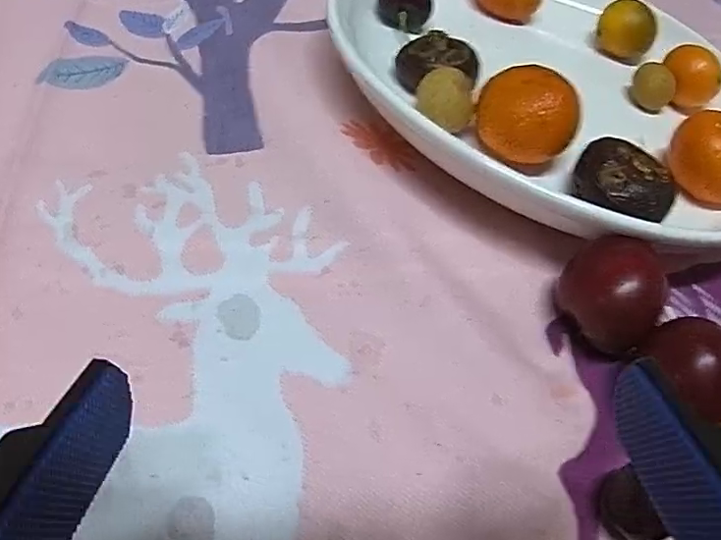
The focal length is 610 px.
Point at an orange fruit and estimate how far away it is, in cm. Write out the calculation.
Pixel: (528, 110)
Edges: (476, 115), (580, 115)
Span in pixels = 580 - 476 = 104 px
Physical span ≈ 4.2 cm
Depth = focal length * physical span / span in pixels = 610 * 4.2 / 104 = 24.6 cm
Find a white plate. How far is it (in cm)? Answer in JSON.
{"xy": [556, 39], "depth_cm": 34.8}
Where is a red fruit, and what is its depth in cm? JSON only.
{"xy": [611, 288], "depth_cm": 18.1}
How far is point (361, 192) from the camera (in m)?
0.224
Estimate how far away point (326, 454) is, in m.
0.156
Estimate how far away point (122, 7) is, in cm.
29.4
